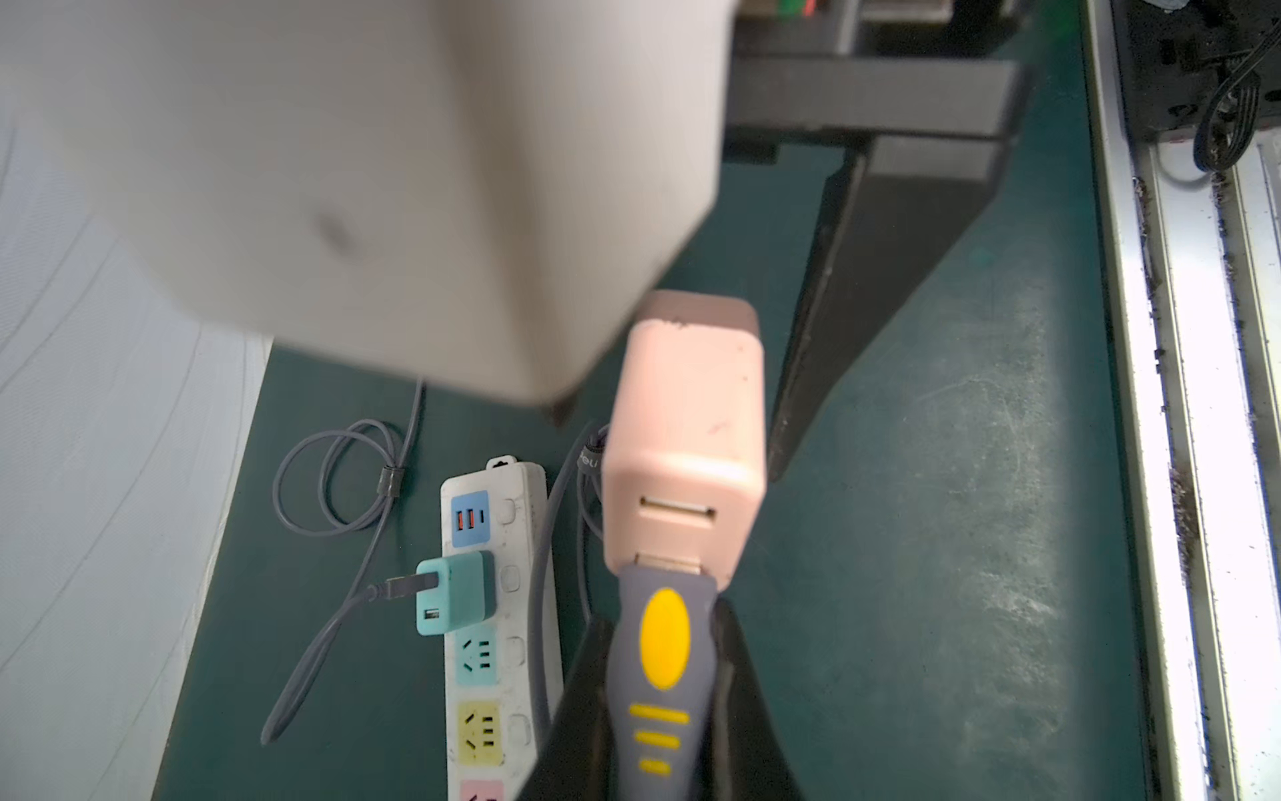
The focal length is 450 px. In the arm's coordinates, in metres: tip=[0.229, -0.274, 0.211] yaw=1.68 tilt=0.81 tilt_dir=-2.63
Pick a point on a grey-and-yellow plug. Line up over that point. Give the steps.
Grey-and-yellow plug: at (663, 694)
Going straight down, the gripper lands at: (634, 640)
Gap right in the image ≈ 0.016 m
Gap up in the image ≈ 0.001 m
Image right, in the arm's axes = (cos(yaw), sin(yaw)) = (cos(1.68), sin(1.68)) = (-0.109, 0.994)
Image up, in the arm's axes = (-sin(yaw), cos(yaw)) = (-0.994, -0.109)
Move = gap right * image right + gap up * image up = 0.016 * (-0.109, 0.994) + 0.001 * (-0.994, -0.109) = (-0.003, 0.016) m
New position = tip + move = (0.229, -0.274) + (-0.003, 0.016) = (0.226, -0.258) m
Length of the move = sqrt((-0.003)^2 + 0.016^2) = 0.016 m
Already lined up (within 0.02 m)? 0.016 < 0.02, so yes
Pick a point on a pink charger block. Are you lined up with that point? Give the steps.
Pink charger block: at (684, 430)
Going straight down, the gripper lands at: (634, 640)
Gap right in the image ≈ 0.021 m
Gap up in the image ≈ 0.035 m
Image right, in the arm's axes = (cos(yaw), sin(yaw)) = (cos(1.68), sin(1.68)) = (-0.109, 0.994)
Image up, in the arm's axes = (-sin(yaw), cos(yaw)) = (-0.994, -0.109)
Move = gap right * image right + gap up * image up = 0.021 * (-0.109, 0.994) + 0.035 * (-0.994, -0.109) = (-0.037, 0.017) m
New position = tip + move = (0.229, -0.274) + (-0.037, 0.017) = (0.192, -0.257) m
Length of the move = sqrt((-0.037)^2 + 0.017^2) = 0.041 m
Lined up (within 0.02 m)? 0.041 >= 0.02, so no
